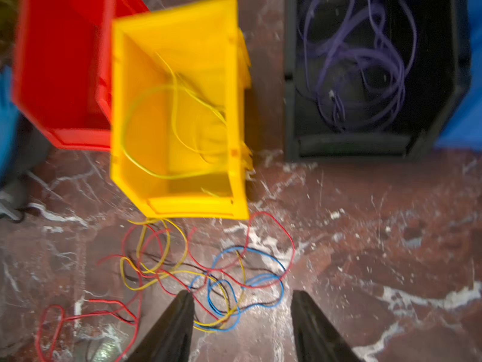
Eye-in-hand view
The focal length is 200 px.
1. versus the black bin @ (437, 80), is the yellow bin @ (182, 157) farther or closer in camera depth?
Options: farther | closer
farther
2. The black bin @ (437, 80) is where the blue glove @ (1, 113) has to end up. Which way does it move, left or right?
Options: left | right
right
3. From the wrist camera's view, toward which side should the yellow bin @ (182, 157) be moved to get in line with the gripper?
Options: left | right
right
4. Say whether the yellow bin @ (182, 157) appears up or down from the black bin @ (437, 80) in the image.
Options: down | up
down
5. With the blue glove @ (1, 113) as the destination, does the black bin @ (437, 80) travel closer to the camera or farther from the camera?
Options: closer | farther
farther
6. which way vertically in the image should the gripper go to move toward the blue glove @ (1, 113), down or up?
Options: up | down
up
